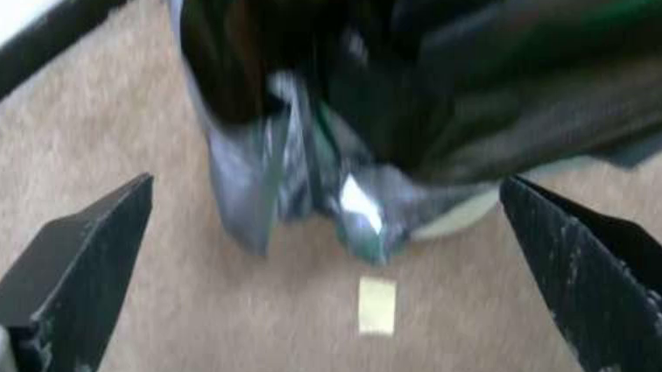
From this photo, how wide is the yellow note? Tell me briefly. Answer: Something like 3.7 cm.
Report the depth value at the yellow note. Tell me briefly. Answer: Estimated at 42.7 cm.
